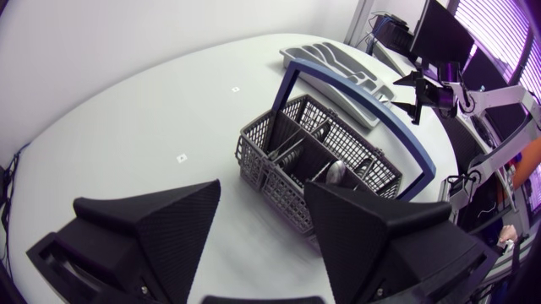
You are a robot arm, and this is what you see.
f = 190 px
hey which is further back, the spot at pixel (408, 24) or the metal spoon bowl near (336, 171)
The spot at pixel (408, 24) is the farther one.
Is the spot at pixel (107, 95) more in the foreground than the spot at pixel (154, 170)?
No.
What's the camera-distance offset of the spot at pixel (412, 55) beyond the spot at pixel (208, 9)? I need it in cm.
Looks like 52.5 cm.
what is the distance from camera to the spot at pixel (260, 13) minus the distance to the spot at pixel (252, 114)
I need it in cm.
The spot at pixel (260, 13) is 23.9 cm farther back.
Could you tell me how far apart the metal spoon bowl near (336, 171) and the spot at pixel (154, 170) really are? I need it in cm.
Looks like 30.8 cm.
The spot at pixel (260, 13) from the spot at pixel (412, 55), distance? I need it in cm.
roughly 123.9 cm
